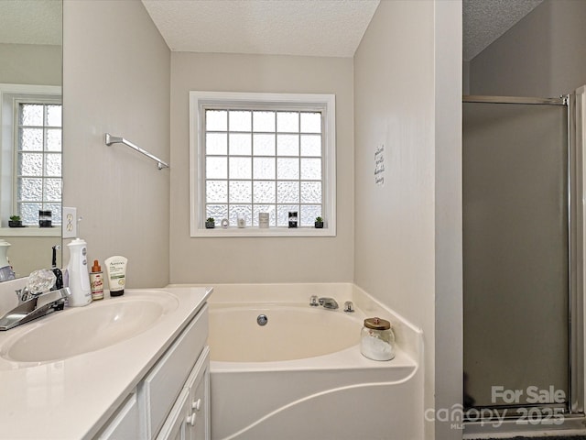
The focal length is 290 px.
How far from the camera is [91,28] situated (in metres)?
1.25

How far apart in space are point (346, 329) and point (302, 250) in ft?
2.21

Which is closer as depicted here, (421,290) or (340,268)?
(421,290)

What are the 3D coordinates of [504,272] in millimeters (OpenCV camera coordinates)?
(1204, 299, 1648)

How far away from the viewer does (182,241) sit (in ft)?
7.37

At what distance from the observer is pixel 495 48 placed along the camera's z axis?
7.23 feet

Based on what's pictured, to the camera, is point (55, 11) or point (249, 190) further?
point (249, 190)

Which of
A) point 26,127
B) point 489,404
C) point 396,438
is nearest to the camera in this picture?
point 26,127

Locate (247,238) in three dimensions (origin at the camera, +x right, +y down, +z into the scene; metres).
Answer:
(-0.36, 0.15, 2.28)

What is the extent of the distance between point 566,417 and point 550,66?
1.98m

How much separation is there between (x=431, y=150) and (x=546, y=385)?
60.2 inches

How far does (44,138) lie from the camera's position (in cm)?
96

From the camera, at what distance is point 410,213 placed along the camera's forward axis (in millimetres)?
1354

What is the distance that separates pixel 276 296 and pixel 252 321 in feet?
0.90

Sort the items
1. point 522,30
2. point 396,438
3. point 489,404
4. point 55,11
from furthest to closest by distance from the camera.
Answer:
point 522,30, point 489,404, point 396,438, point 55,11

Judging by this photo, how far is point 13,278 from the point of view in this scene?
0.86m

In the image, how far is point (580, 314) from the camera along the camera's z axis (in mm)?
1546

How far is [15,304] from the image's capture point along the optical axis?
85 centimetres

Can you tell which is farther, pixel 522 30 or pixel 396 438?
pixel 522 30

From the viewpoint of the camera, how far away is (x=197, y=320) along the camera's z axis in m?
1.04

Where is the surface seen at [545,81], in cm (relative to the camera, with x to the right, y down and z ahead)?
(158, -87, 182)

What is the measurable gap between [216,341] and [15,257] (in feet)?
4.51

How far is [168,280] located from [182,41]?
1.78 metres
